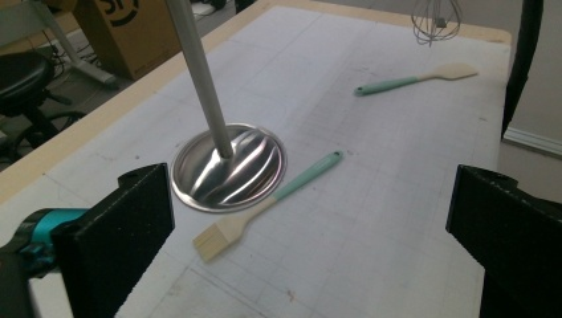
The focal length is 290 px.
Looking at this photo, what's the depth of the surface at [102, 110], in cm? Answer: 48.1
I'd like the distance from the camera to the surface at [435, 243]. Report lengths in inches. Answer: 11.2
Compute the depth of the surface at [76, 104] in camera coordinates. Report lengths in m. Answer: 1.546
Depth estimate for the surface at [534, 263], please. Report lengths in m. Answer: 0.064
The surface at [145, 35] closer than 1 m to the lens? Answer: No.
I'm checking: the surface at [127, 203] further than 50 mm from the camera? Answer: Yes.
